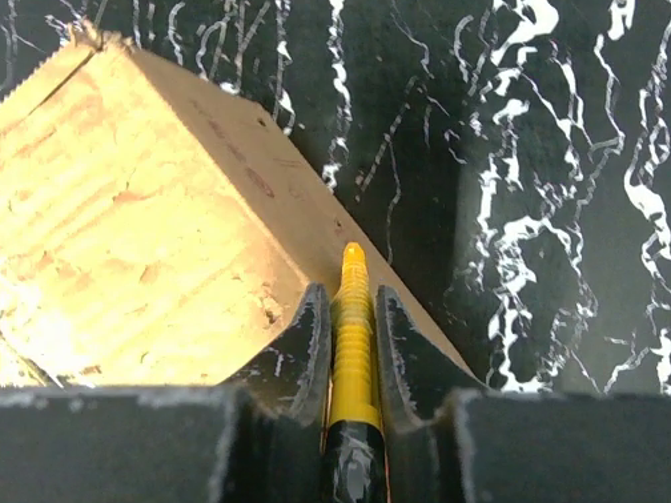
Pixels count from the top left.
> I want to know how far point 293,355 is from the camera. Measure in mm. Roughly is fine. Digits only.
95
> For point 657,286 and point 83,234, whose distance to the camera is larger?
point 657,286
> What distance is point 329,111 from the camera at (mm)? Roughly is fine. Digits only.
343
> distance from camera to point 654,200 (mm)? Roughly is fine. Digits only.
322
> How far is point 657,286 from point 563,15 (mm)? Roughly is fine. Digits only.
186
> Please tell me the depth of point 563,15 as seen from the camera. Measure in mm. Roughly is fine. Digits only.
314
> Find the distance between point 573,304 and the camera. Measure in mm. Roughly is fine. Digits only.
340
